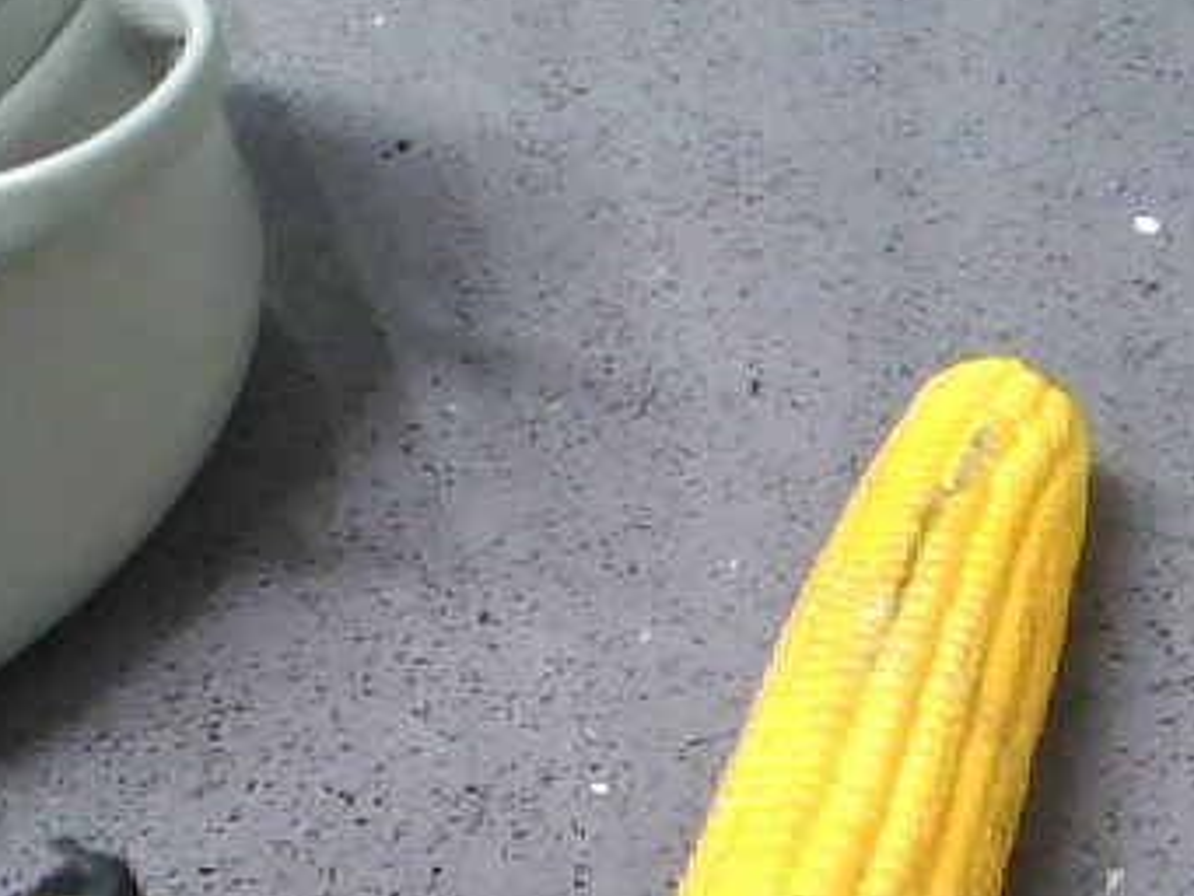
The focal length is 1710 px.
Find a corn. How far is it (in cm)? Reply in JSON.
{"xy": [842, 883], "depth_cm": 25.8}
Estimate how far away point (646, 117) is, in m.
0.48
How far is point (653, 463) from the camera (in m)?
0.39
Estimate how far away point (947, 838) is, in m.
0.27
